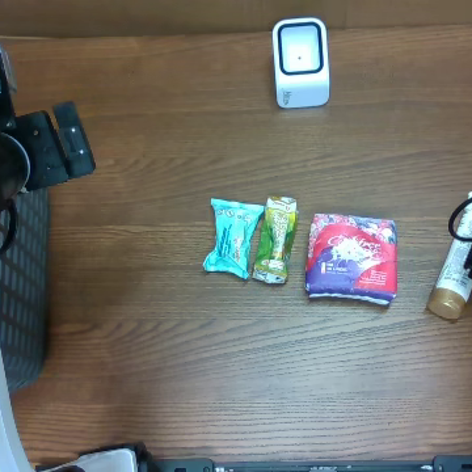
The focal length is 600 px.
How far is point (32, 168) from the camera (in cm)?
52.3
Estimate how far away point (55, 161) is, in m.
0.540
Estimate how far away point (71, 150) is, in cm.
55.8
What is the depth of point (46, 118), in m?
0.529
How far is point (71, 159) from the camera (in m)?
0.561
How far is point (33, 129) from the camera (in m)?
0.530
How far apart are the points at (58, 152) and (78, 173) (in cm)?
3.3
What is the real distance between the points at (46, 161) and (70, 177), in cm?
2.4
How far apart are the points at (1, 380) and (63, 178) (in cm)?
20.6
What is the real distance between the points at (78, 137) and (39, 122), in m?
0.038
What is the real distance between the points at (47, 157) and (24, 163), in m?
0.038
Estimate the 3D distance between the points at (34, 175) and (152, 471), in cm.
38.8
